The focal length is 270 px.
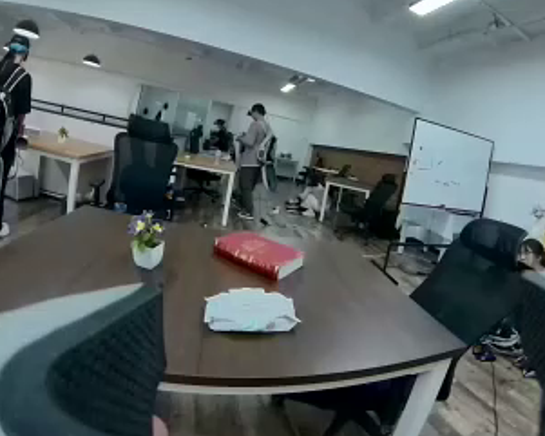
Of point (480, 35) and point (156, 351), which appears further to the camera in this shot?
point (480, 35)

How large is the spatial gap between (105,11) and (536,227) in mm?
5465

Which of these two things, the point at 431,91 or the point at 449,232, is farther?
the point at 431,91

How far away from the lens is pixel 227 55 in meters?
3.072

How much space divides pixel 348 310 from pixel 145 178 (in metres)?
2.057

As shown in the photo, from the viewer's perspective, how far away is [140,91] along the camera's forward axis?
487.2 cm

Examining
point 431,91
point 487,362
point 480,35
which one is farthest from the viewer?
point 431,91

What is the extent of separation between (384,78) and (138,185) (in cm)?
340.7

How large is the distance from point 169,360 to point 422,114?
4.463 m

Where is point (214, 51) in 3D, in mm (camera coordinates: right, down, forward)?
(-814, -2001, 3044)

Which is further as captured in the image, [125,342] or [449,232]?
[449,232]

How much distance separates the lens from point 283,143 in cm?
555.0

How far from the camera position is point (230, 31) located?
2.871 meters

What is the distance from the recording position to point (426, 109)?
11.913 feet

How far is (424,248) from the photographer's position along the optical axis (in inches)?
150.25

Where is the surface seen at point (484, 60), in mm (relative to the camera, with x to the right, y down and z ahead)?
(2798, -2053, 2528)

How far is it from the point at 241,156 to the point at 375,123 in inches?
101.29

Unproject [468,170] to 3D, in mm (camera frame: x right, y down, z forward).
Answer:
(2221, -462, 2585)

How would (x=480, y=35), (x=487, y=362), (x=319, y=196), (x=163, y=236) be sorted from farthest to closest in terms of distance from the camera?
(x=319, y=196), (x=480, y=35), (x=487, y=362), (x=163, y=236)

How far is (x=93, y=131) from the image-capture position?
2.927 metres

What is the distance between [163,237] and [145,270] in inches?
10.44

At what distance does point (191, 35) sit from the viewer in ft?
9.244

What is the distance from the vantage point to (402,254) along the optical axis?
364.8cm
